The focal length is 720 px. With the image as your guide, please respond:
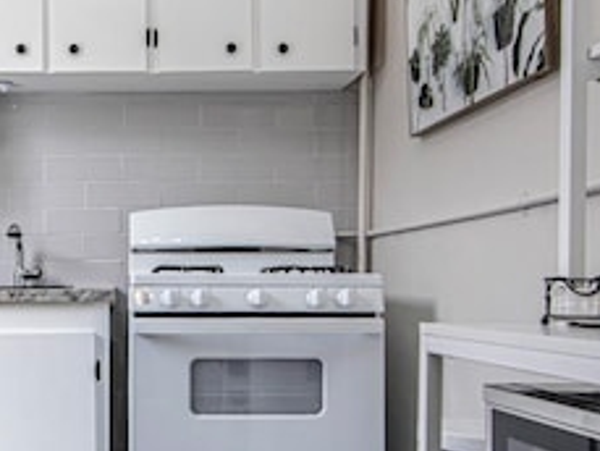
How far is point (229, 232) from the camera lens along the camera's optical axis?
8.94ft

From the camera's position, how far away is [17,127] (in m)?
2.73

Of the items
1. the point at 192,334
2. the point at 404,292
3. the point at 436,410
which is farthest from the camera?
the point at 404,292

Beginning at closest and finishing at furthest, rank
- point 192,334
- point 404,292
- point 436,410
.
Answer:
point 436,410 < point 192,334 < point 404,292

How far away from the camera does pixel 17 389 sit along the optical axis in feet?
6.91

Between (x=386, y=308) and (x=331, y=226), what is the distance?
37 cm

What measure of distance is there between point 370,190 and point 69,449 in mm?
1510

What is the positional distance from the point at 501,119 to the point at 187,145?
128cm

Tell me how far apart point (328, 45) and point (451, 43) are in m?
0.62

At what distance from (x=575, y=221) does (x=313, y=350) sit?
115cm

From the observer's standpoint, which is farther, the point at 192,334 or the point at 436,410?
the point at 192,334

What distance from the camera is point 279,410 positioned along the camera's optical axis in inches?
86.8

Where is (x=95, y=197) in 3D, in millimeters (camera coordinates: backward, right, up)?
(-2800, -814, 113)

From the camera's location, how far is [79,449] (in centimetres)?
214

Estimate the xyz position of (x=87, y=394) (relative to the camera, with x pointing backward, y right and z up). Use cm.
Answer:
(-217, -67, -53)

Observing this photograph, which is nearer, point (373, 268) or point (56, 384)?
point (56, 384)

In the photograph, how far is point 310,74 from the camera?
2765mm

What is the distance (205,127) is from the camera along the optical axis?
9.65ft

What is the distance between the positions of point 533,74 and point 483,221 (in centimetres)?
44

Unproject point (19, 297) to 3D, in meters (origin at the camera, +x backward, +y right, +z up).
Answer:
(-2.14, -0.88, -0.22)

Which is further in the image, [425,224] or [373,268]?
[373,268]

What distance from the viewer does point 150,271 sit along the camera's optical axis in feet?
8.54

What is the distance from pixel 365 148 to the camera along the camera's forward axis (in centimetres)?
297
